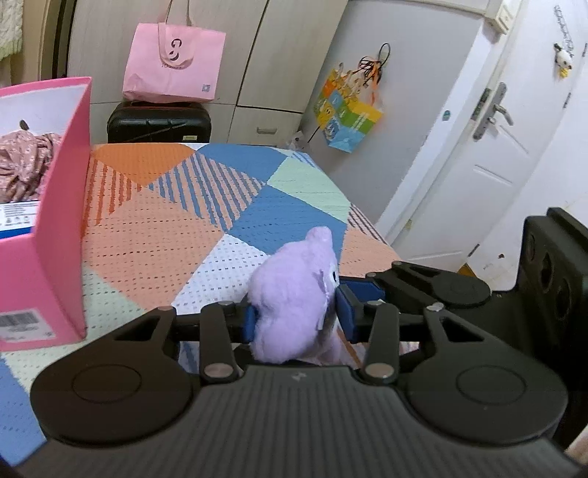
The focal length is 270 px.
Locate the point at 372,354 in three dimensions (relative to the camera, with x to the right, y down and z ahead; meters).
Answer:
(0.020, 0.034, 0.066)

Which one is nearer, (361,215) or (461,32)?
(361,215)

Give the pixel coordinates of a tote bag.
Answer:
(173,66)

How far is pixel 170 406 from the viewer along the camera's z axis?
0.044 meters

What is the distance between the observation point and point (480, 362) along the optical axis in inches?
2.13

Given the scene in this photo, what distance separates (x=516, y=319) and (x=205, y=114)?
956 millimetres

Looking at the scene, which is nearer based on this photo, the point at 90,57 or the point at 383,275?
the point at 383,275

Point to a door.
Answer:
(489, 154)

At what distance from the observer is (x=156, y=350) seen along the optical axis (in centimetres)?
6.3

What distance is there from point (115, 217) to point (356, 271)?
271 millimetres

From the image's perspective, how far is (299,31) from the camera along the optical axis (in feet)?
3.021

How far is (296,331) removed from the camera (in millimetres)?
114

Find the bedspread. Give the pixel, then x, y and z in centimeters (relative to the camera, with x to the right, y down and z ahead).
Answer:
(176,228), at (-12.3, 0.2, 26.2)

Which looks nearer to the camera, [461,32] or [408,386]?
[408,386]

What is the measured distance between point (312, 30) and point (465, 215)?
40.86 inches

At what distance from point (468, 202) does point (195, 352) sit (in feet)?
3.779

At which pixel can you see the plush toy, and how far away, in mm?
[294, 305], 116 mm

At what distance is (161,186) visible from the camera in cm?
30.3

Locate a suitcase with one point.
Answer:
(158, 123)

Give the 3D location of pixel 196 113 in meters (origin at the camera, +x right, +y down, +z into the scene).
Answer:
(-0.334, -0.378, 0.817)

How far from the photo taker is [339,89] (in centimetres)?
87.8

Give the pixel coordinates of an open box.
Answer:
[55,235]

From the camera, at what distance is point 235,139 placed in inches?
46.22
